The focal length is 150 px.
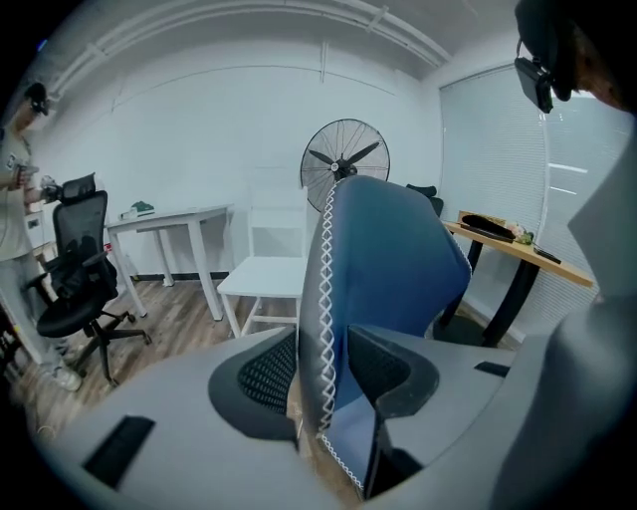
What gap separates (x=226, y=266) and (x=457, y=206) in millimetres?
2416

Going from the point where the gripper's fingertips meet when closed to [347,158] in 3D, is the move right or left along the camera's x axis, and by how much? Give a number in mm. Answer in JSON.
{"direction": "right", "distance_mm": 196}

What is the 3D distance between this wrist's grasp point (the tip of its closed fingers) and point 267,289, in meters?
0.534

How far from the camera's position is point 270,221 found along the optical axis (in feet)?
2.797

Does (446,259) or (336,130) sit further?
(336,130)

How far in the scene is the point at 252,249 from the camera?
901 mm

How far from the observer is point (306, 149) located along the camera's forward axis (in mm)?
1147

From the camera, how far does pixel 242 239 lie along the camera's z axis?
51.32 inches

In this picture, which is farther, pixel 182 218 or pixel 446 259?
pixel 182 218

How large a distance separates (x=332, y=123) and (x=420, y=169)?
3.999ft

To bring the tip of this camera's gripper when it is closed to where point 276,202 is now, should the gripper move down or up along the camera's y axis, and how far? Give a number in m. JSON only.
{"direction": "up", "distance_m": 0.346}

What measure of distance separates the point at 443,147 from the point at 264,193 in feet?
6.274

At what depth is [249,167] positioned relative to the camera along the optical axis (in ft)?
3.673

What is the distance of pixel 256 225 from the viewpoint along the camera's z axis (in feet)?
2.786

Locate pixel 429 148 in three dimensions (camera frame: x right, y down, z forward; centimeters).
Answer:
(126.4, -120.9, 130.4)

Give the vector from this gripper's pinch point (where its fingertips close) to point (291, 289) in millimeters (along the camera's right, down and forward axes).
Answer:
(-129, 97, 489)

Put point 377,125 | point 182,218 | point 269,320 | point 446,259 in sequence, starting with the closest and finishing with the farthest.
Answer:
point 446,259
point 182,218
point 269,320
point 377,125

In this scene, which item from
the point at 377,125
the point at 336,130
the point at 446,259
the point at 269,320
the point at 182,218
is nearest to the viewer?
the point at 446,259

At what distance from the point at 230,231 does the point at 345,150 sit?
3.934 feet

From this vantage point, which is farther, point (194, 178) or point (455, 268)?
point (194, 178)

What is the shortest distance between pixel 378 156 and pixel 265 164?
36.15 inches

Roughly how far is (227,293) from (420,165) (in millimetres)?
2186

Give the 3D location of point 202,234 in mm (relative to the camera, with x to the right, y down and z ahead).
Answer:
(-1088, -169, 1171)

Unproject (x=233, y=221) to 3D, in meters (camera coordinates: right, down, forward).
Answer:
(-0.787, -0.283, 1.229)

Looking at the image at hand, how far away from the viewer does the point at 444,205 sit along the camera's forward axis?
132.7 cm

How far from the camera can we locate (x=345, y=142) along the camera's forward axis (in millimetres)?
980

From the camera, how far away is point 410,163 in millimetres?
1423
